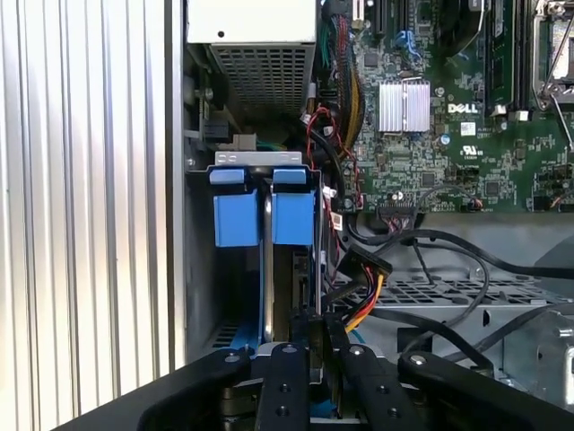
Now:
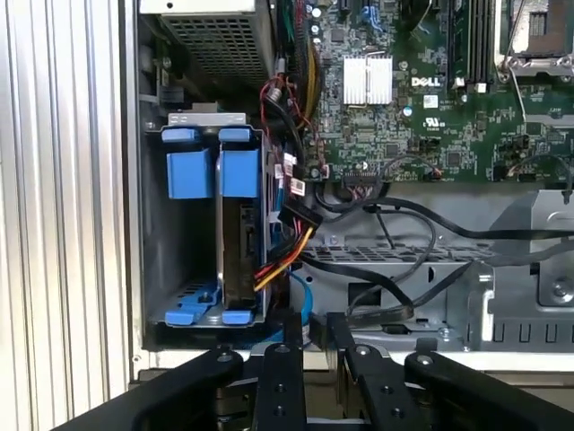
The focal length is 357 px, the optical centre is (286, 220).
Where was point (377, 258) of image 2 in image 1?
[422, 298]
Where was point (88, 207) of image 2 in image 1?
[103, 239]
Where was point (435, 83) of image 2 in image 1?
[472, 109]
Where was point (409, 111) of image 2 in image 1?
[447, 139]
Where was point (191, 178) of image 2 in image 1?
[240, 223]
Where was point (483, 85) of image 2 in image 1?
[525, 113]
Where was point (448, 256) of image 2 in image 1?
[500, 295]
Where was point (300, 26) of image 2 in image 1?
[344, 53]
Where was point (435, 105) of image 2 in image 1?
[472, 133]
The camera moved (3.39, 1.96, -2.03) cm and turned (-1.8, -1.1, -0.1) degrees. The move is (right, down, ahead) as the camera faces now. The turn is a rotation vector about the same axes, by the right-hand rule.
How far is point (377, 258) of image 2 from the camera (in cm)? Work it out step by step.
Same point in image 1: (422, 298)
Lens distortion: small
With the camera's turn undone = (422, 298) rotated by (1.8, 1.1, 0.1) degrees = (429, 287)
Shift in x = 429 - 377 = 52 px
Pixels from centre = 429 - 286 = 143 px
Depth = (focal length × move right - pixels from centre × move ahead) / shift = (357 × 3.39 - 143 × (-2.03)) / 52 = (1210.23 - (-290.29)) / 52 = 1500.52 / 52 = 28.9 cm
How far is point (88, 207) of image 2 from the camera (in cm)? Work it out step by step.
Same point in image 1: (103, 239)
Lens distortion: small
With the camera's turn undone = (103, 239) rotated by (1.8, 1.1, 0.1) degrees = (112, 227)
Shift in x = 112 - 88 = 24 px
Pixels from centre = 112 - 286 = -174 px
Depth = (focal length × move right - pixels from centre × move ahead) / shift = (357 × 3.39 - (-174) × (-2.03)) / 24 = (1210.23 - 353.22) / 24 = 857.01 / 24 = 35.7 cm
